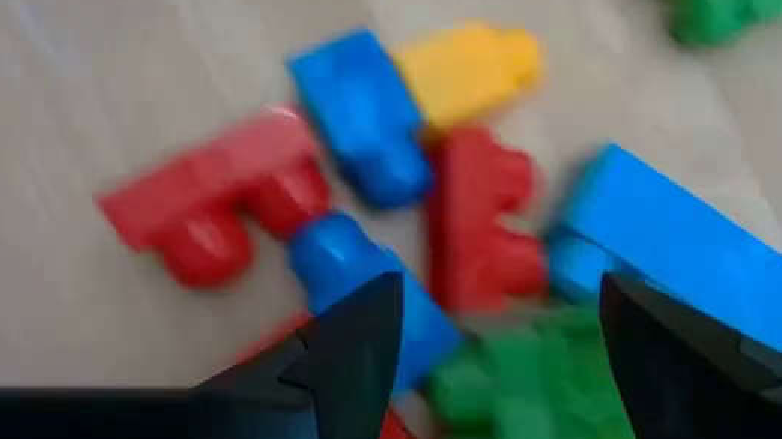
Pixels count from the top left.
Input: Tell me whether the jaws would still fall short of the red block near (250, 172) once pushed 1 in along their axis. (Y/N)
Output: Y.
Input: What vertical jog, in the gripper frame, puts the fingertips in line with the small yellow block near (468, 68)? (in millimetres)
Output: 41 mm up.
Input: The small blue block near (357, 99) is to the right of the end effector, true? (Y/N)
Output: N.
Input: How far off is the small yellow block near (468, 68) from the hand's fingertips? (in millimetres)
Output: Approximately 94 mm.
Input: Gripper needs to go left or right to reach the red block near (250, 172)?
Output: Left.
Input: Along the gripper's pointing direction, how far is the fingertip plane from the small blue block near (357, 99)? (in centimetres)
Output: Approximately 6.9 cm.
